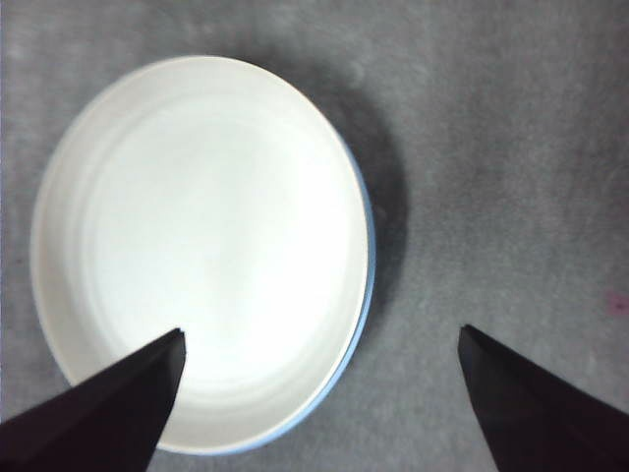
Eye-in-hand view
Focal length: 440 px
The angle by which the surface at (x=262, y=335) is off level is 3°.
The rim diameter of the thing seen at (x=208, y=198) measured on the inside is 0.196 m.
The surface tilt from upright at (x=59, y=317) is 32°.
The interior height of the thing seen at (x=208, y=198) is 0.029 m.
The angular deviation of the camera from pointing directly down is 23°.
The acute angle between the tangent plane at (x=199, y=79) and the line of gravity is 47°.
